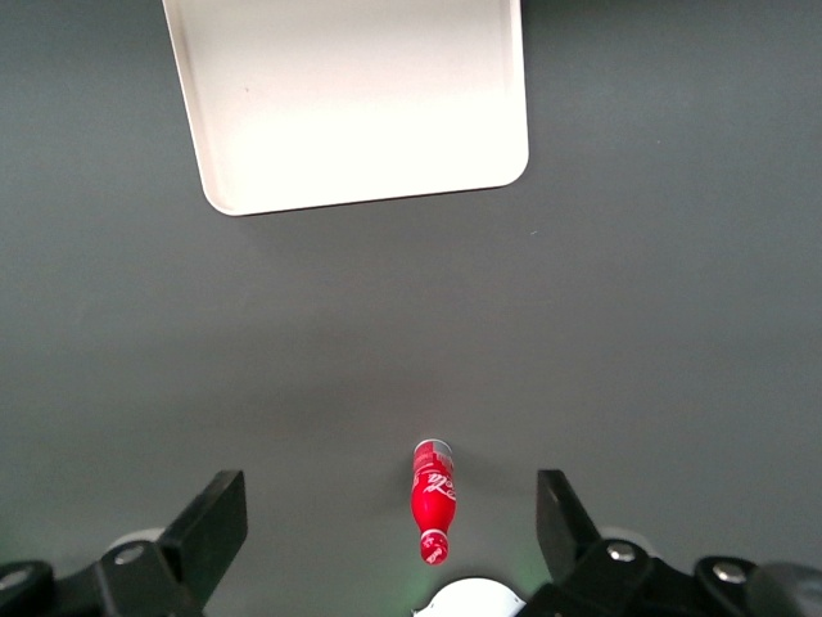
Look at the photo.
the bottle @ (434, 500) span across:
2.1 in
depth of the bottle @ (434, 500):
21.8 in
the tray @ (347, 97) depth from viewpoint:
21.9 in
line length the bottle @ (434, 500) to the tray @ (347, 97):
18.3 in
